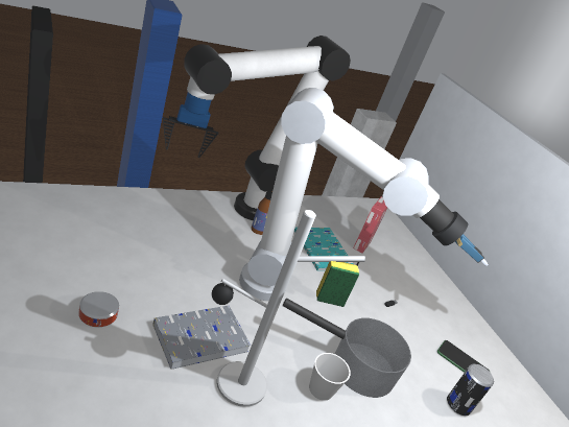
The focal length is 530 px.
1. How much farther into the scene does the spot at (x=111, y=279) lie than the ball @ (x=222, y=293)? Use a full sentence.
The spot at (x=111, y=279) sits deeper in the scene than the ball @ (x=222, y=293), by 0.31 m.
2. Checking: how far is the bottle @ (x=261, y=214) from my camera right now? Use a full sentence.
Seen from the camera, the bottle @ (x=261, y=214) lies at a depth of 1.63 m.
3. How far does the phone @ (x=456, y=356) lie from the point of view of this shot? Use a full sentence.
The phone @ (x=456, y=356) has a depth from the camera of 1.46 m.
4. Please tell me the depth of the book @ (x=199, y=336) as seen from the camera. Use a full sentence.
The book @ (x=199, y=336) appears at a camera distance of 1.23 m.
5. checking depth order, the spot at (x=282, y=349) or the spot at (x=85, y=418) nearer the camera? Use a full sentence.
From the camera's viewpoint, the closer of the spot at (x=282, y=349) and the spot at (x=85, y=418) is the spot at (x=85, y=418).
